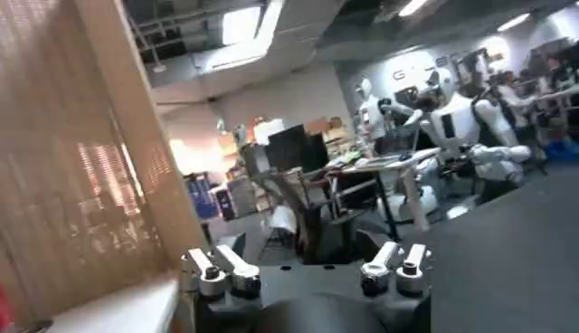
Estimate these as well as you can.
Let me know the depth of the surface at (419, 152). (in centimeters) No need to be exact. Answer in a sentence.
Seen from the camera, the surface at (419, 152) lies at a depth of 187 cm.
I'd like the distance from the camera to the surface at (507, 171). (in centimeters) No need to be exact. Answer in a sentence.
The camera is separated from the surface at (507, 171) by 187 cm.
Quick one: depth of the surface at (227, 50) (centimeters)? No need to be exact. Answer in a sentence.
The surface at (227, 50) sits 585 cm from the camera.
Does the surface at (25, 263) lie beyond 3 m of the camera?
No.
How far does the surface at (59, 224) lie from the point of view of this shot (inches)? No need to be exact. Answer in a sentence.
Relative to the camera, the surface at (59, 224) sits at a depth of 47 in.
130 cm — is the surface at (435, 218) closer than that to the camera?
No.
